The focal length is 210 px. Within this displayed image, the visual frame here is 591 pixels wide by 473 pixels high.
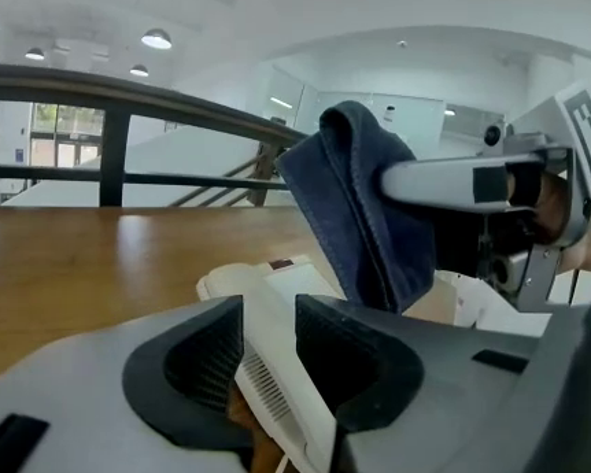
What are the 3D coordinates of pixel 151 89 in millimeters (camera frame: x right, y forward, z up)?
(-340, 342, 338)

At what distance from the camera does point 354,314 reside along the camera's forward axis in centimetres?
8.1

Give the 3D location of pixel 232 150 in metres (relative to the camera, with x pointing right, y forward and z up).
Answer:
(-0.787, 2.354, 1.074)

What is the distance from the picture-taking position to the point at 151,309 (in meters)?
0.231

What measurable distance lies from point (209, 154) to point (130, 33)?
470.3 centimetres

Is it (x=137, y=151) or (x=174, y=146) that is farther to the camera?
(x=174, y=146)

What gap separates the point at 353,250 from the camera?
11.9 centimetres

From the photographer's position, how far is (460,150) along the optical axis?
3.500m

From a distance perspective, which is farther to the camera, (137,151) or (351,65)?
(351,65)

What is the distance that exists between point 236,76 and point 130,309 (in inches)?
178.68

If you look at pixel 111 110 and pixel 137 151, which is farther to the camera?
pixel 137 151

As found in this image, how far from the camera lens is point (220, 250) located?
399 millimetres

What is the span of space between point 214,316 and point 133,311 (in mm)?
224

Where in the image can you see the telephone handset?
[283,398]

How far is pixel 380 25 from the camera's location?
1.468 meters

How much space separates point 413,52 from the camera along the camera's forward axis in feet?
9.338

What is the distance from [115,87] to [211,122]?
0.266 m

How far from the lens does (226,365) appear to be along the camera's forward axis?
90mm
